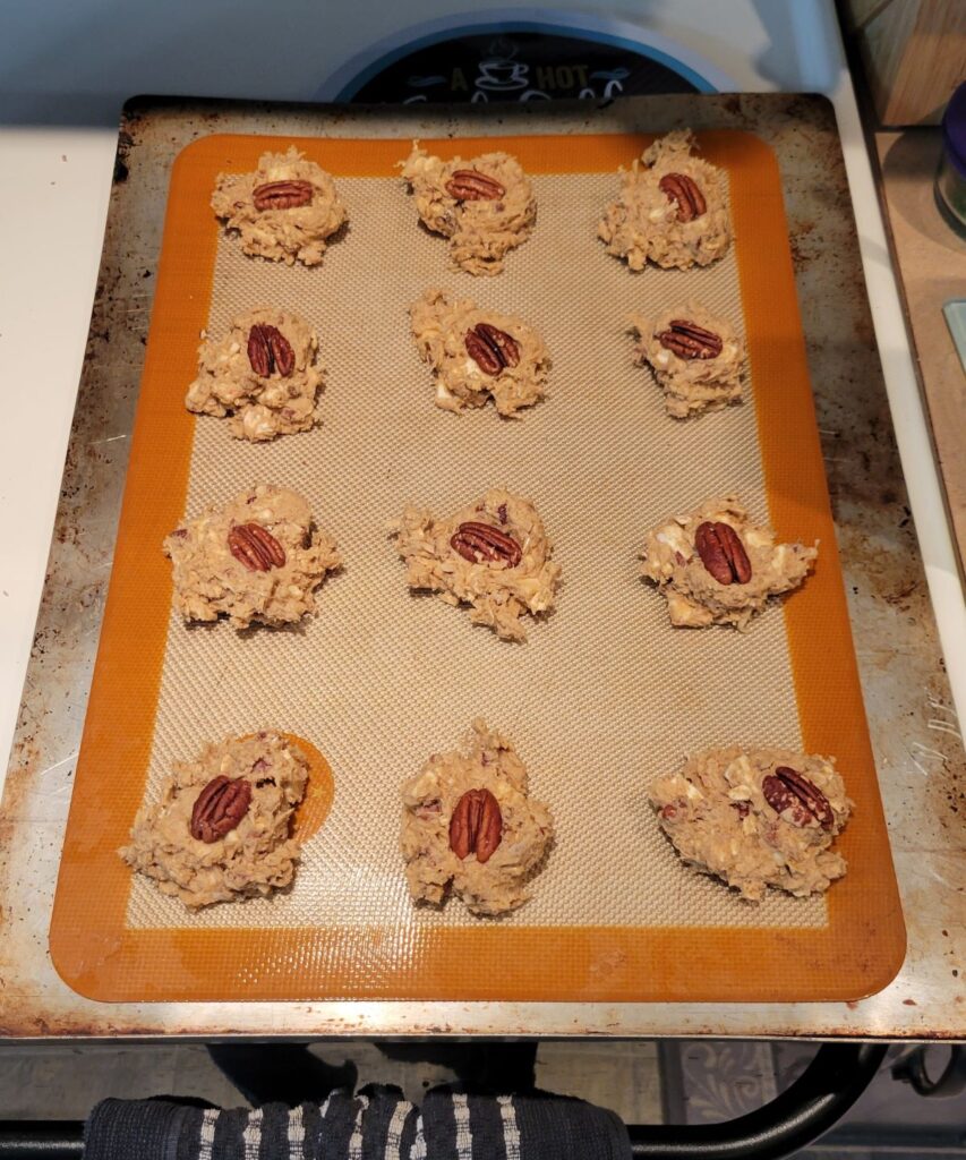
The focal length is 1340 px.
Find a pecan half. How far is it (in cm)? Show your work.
Pixel: (476, 826)
Opposite edges: (477, 861), (480, 790)
Span in the image = √((480 − 477)² + (861 − 790)²) = 71 px
True span ≈ 2.6 cm
Depth = focal length × true span / span in the image = 1340 × 2.6 / 71 = 49.1 cm
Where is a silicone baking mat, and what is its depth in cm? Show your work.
Pixel: (447, 666)
Opposite edges: (469, 994), (483, 144)
Span in the image = √((483 − 469)² + (994 − 144)²) = 850 px
True span ≈ 34.6 cm
Depth = focal length × true span / span in the image = 1340 × 34.6 / 850 = 54.5 cm
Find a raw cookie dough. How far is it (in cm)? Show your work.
Pixel: (510, 827)
Opposite edges: (472, 911), (477, 721)
Span in the image = √((477 − 472)² + (911 − 721)²) = 190 px
True span ≈ 7.1 cm
Depth = focal length × true span / span in the image = 1340 × 7.1 / 190 = 50.1 cm
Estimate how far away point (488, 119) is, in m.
0.636
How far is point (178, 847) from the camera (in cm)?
49.6
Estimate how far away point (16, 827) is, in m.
0.516
